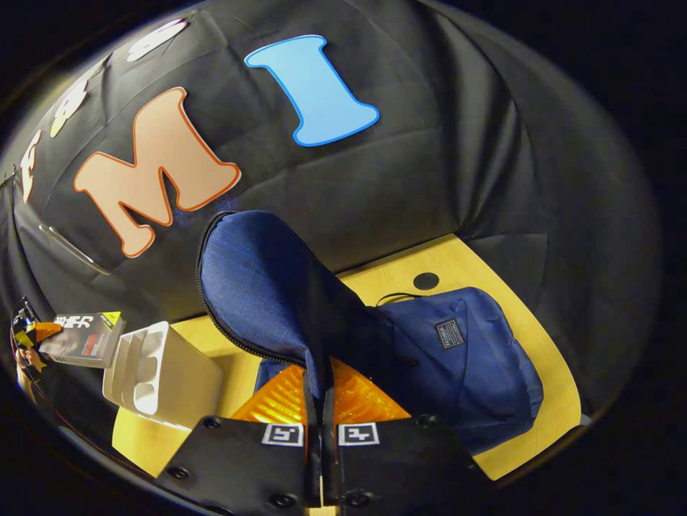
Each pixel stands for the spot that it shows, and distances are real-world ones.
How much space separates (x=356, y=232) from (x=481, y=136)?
392mm

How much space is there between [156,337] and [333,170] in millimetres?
546

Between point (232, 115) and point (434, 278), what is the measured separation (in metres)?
0.536

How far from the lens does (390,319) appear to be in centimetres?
33.6

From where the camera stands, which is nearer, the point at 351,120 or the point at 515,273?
the point at 351,120

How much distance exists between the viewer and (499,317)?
265 mm

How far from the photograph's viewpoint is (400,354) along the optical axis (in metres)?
0.280

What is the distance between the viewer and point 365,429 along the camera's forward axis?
0.199 ft

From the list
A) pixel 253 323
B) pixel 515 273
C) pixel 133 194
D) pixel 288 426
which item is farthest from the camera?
pixel 515 273

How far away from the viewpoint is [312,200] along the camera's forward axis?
16.52 inches

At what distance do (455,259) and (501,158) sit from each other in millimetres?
311

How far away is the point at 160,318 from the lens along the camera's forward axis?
509mm

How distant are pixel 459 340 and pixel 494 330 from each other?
0.055 meters

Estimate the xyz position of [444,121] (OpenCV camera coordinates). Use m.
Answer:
(0.211, -0.312, 0.354)

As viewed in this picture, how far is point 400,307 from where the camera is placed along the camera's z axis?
0.354m

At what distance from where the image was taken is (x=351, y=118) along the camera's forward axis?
33.4 centimetres

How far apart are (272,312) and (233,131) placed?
39.0cm

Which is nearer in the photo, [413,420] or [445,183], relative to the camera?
[413,420]

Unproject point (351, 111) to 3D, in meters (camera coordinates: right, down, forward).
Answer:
(0.022, -0.291, 0.325)

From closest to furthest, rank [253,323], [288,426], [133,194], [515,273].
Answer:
[288,426] → [253,323] → [133,194] → [515,273]

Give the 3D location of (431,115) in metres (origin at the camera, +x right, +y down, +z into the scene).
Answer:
(0.181, -0.317, 0.343)

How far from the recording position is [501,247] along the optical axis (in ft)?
1.707

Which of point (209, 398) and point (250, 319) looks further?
point (209, 398)
